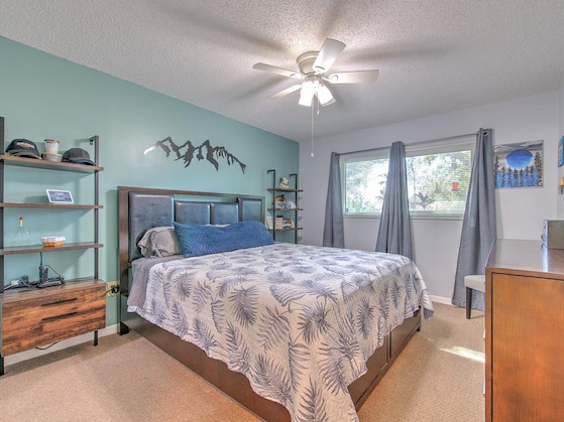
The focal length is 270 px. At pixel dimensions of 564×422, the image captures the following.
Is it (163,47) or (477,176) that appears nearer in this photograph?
(163,47)

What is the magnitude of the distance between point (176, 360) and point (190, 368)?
0.70 feet

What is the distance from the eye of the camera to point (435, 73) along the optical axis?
2518 millimetres

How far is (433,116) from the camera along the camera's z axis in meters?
3.65

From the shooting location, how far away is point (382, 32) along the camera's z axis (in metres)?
1.94

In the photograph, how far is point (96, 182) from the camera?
2387 millimetres

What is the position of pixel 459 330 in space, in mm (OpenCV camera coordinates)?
(1789, 1211, 2715)

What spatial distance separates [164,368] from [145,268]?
828mm

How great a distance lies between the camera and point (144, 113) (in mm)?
2860

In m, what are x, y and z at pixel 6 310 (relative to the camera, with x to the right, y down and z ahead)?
(-1.90, 0.69, 1.80)

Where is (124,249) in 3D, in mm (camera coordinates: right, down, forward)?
(-1571, 381, 2617)

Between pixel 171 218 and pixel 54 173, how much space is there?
108 cm

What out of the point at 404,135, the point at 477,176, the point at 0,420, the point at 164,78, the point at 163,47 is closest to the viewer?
the point at 0,420

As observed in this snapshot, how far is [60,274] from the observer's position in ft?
7.54

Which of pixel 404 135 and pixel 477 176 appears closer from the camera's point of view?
pixel 477 176

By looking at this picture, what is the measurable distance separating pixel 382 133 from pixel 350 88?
4.92 ft

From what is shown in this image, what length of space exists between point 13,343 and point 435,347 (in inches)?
130

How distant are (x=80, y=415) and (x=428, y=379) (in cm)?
229

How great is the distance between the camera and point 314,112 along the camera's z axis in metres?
3.57

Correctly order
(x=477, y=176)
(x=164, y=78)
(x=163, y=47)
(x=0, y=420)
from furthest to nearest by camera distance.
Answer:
(x=477, y=176)
(x=164, y=78)
(x=163, y=47)
(x=0, y=420)

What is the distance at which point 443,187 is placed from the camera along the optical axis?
3.67 m

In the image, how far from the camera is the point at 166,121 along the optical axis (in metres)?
3.06

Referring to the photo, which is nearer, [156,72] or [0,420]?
[0,420]
